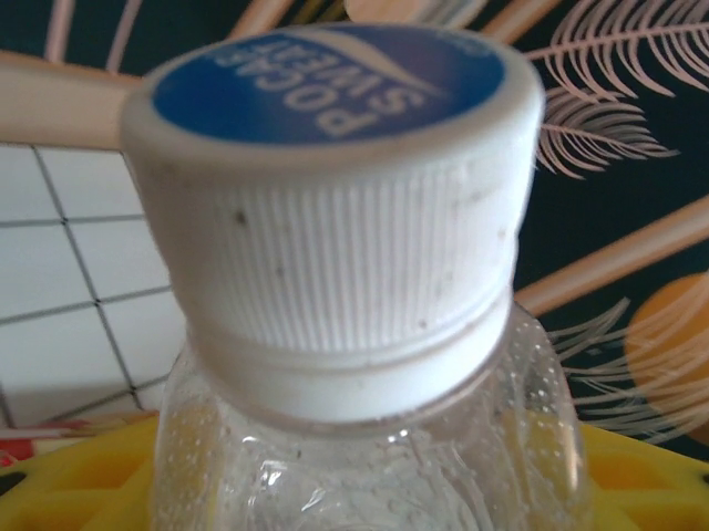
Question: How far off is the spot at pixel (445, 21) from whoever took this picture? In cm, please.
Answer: It's 64.8 cm away.

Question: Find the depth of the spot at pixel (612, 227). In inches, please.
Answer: Looks like 22.5 in.

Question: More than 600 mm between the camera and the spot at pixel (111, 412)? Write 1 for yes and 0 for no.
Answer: 0

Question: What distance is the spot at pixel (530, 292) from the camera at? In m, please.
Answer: Looks like 0.649 m.

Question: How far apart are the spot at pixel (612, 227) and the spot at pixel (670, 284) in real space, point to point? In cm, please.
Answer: Around 9.8 cm, point to point.

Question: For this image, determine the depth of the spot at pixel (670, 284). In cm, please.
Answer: Roughly 54.4 cm from the viewpoint.

